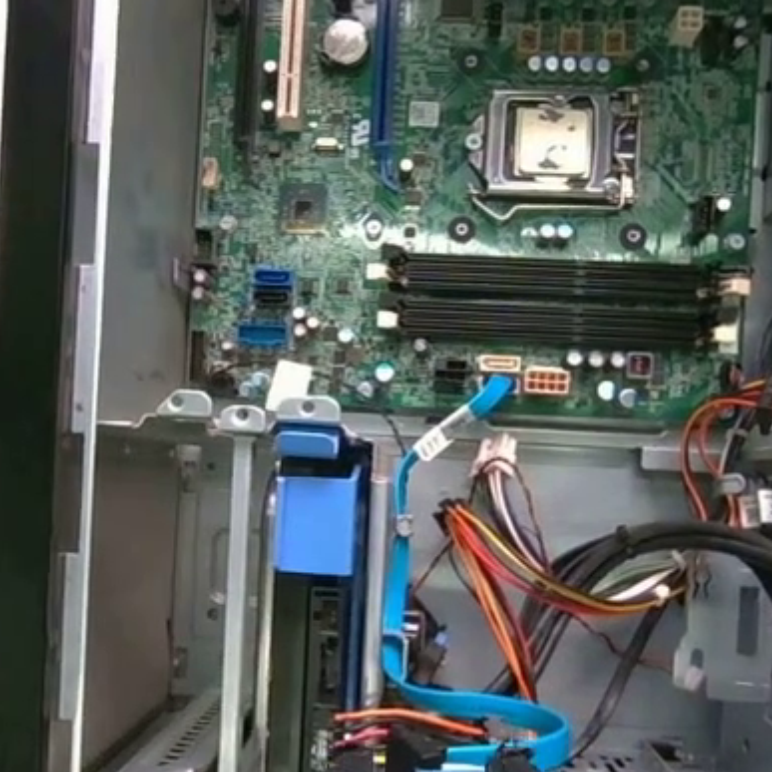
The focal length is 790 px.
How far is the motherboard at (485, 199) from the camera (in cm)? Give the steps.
Physical span: about 24.5 cm
Edge pixels: (199, 182), (751, 216)
Span in pixels = sqrt((751 - 199)^2 + (216 - 182)^2) = 553 px
Depth = focal length * physical span / span in pixels = 790 * 24.5 / 553 = 35.0 cm
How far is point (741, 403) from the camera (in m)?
0.314
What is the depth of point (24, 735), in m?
0.205
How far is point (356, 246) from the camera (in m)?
0.356
